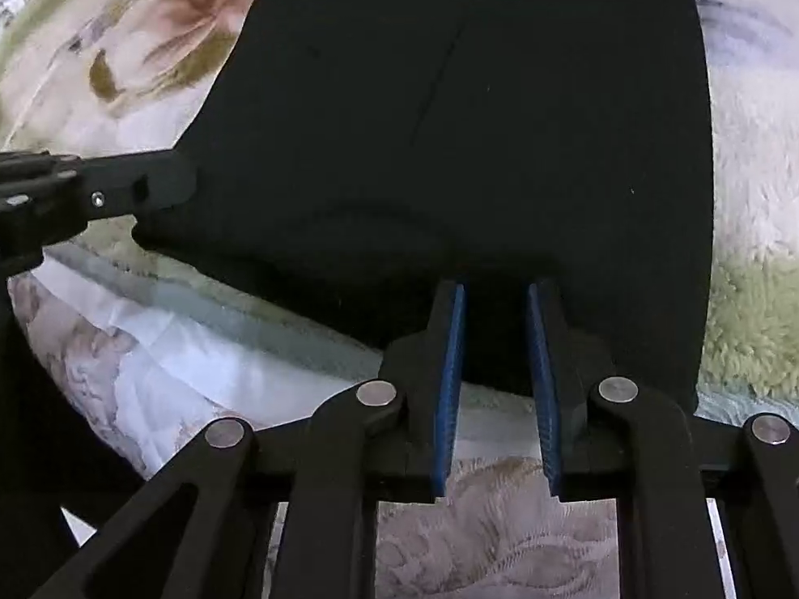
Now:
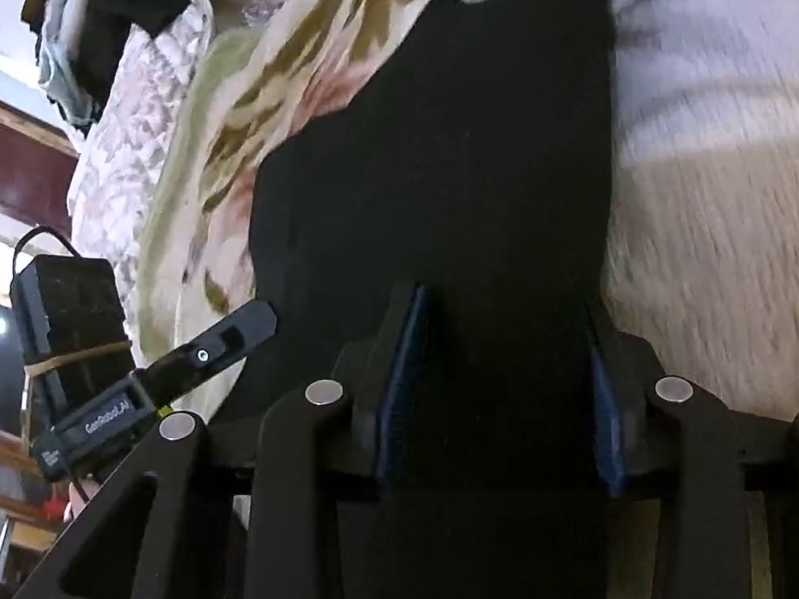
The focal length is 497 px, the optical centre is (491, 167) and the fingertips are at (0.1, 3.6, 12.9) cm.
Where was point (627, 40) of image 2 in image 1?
[700, 17]
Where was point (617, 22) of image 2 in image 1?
[696, 5]
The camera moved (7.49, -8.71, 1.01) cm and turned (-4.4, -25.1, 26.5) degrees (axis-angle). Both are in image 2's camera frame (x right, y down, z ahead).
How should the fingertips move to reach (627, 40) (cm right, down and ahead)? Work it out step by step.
Match in image 1: (700, 17)
Lens distortion: too large to triangulate
Depth ≈ 12.6 cm
Right of the camera ≈ 3.6 cm
Down from the camera ≈ -3.4 cm
From the fingertips = (right, down, depth) - fingertips = (3.6, -3.4, 12.6) - (0.1, 3.6, 12.9) = (3.5, -7.0, -0.3) cm
Would the fingertips close on that exact spot? no
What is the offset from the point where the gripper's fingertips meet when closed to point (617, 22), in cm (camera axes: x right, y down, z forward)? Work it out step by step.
Match in image 1: (696, 5)
Lens distortion: too large to triangulate
Depth ≈ 13.3 cm
Right of the camera ≈ 3.5 cm
Down from the camera ≈ -4.1 cm
From the fingertips = (right, down, depth) - fingertips = (3.5, -4.1, 13.3) - (0.1, 3.6, 12.9) = (3.4, -7.7, 0.4) cm
Would the fingertips close on that exact spot? no
